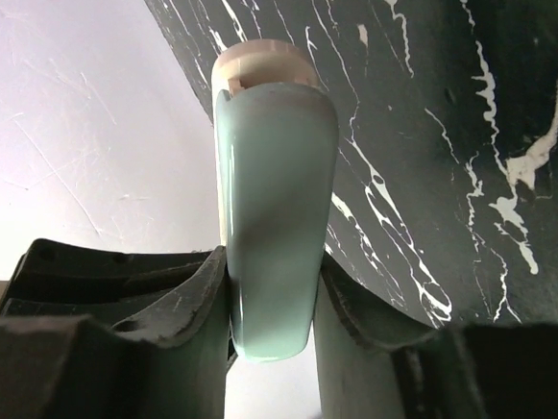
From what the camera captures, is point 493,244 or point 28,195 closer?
point 493,244

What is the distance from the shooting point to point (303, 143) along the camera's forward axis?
85 mm

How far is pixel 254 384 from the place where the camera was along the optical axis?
65.8 cm

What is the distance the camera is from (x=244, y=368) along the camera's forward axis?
2.117ft

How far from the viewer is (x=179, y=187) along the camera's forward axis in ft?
1.808

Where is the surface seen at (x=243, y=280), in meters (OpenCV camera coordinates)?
(-0.011, 0.021, 0.111)

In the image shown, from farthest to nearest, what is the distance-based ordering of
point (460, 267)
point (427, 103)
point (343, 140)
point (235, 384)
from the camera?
point (235, 384), point (343, 140), point (460, 267), point (427, 103)

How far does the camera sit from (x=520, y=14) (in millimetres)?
75

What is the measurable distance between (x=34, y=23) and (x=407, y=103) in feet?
1.718

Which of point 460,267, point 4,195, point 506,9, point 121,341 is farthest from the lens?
point 4,195

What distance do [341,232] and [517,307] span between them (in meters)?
0.137

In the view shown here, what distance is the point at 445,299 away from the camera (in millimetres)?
174

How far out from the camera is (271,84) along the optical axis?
0.273 feet

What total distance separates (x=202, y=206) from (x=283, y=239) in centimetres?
47.8

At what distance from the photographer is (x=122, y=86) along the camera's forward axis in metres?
0.504

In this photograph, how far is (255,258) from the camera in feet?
0.349

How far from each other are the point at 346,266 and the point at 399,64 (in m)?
0.202

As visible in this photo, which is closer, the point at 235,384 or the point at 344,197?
the point at 344,197

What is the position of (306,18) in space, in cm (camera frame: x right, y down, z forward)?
(1.1, -7.6, 14.9)

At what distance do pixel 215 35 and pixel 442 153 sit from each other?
21.2 cm

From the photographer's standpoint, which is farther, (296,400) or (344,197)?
(296,400)

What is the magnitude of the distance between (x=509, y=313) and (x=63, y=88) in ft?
1.776

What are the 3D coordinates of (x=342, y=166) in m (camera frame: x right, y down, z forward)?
(0.033, -0.022, 0.198)
